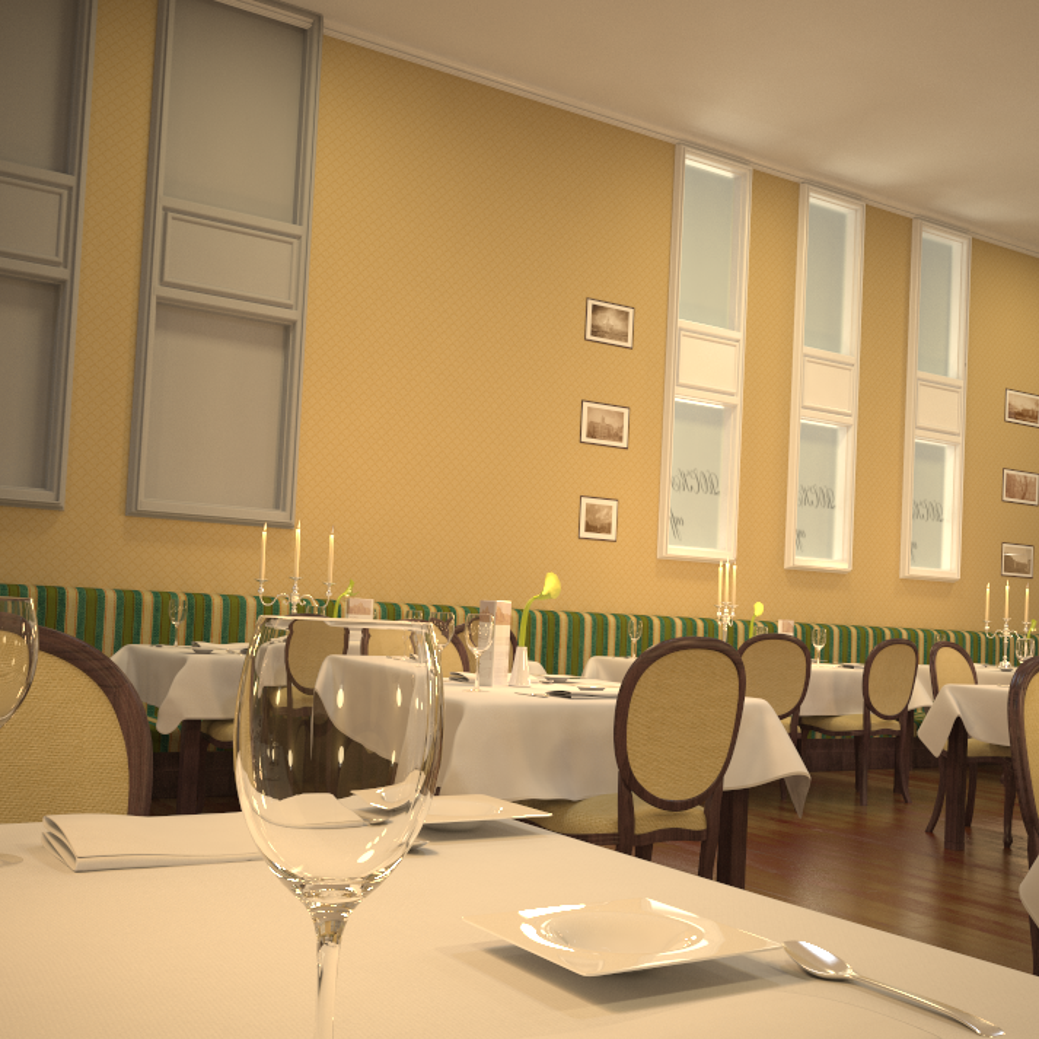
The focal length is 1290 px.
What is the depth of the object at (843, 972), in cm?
83.1
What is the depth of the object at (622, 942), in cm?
87.7
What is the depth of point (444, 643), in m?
4.251
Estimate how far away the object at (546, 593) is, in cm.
418.3
